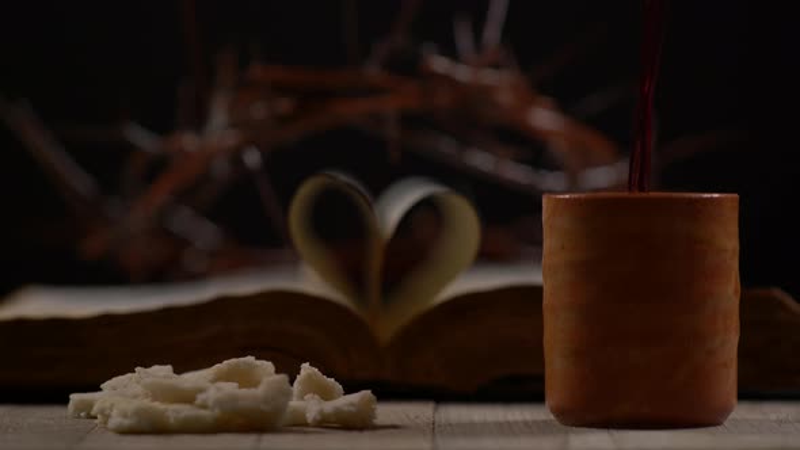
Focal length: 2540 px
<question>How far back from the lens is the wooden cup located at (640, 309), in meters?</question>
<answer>Estimated at 1.011 meters.</answer>
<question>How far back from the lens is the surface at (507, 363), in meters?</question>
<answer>Estimated at 1.153 meters.</answer>
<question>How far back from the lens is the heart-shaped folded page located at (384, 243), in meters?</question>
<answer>Estimated at 1.145 meters.</answer>
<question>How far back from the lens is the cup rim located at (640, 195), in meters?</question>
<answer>Estimated at 1.007 meters.</answer>
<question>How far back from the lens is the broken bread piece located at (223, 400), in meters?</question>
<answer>Estimated at 1.019 meters.</answer>
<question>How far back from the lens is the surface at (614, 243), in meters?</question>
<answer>Estimated at 1.012 meters.</answer>
